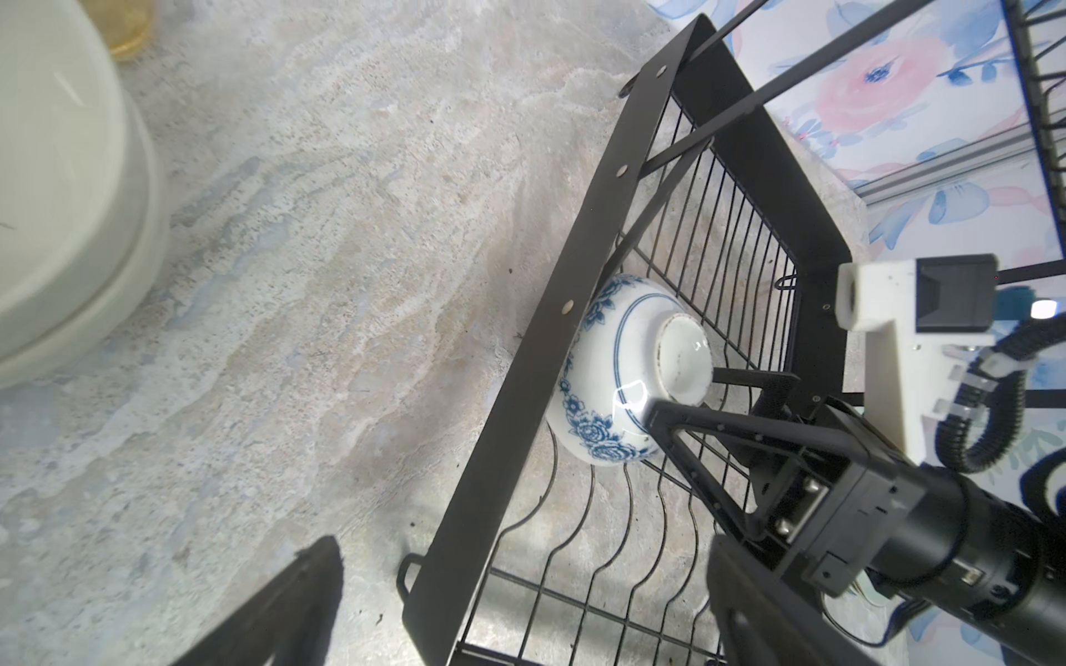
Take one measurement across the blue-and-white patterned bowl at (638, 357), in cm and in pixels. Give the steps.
Physical span ≈ 9.7 cm
Edges: (600, 464), (670, 292)
Span in pixels = sqrt((670 - 600)^2 + (464 - 292)^2) = 186 px
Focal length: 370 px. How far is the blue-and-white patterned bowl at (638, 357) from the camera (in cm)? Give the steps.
Distance = focal length * physical span / span in pixels = 370 * 9.7 / 186 = 19.3 cm
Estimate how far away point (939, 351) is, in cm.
16.1
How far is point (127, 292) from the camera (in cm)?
10.9
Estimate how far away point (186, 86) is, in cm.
16.5
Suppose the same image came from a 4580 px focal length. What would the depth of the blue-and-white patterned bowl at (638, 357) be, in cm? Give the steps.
Distance = focal length * physical span / span in pixels = 4580 * 9.7 / 186 = 238.8 cm
